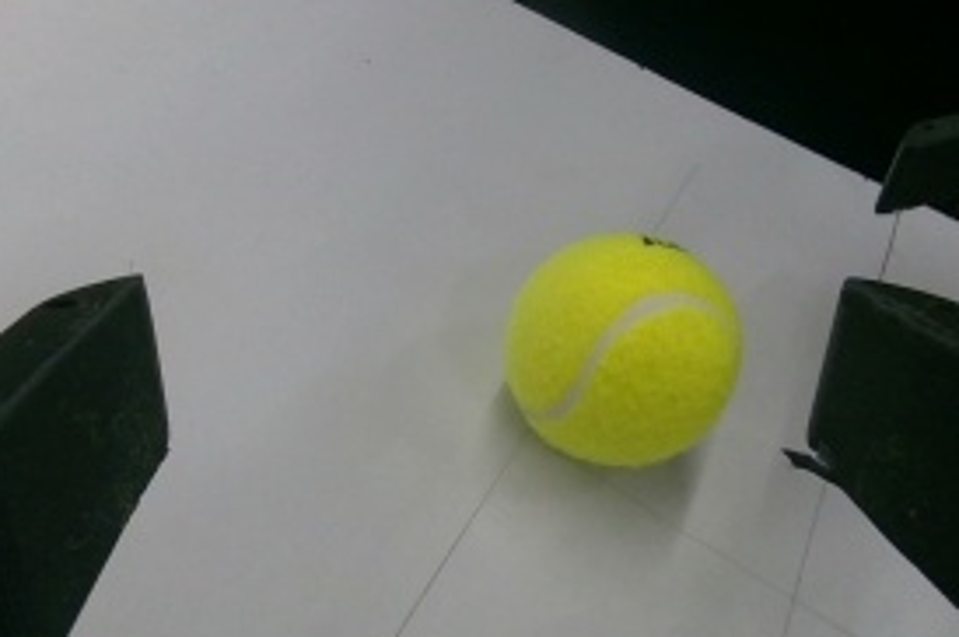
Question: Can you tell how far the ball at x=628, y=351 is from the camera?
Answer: 190 mm.

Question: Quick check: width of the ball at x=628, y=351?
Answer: 62 mm.

